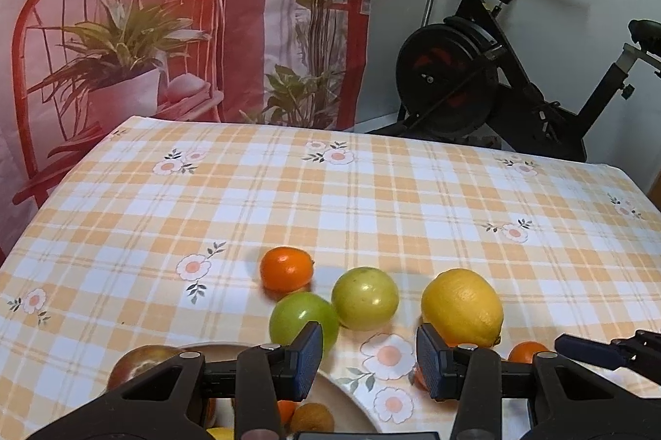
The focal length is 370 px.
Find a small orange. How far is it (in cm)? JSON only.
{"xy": [287, 269], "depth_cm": 26.5}
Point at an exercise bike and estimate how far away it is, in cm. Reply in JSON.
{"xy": [450, 90], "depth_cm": 128.5}
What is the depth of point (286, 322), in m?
0.219
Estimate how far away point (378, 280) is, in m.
0.252
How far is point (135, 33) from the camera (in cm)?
42.8
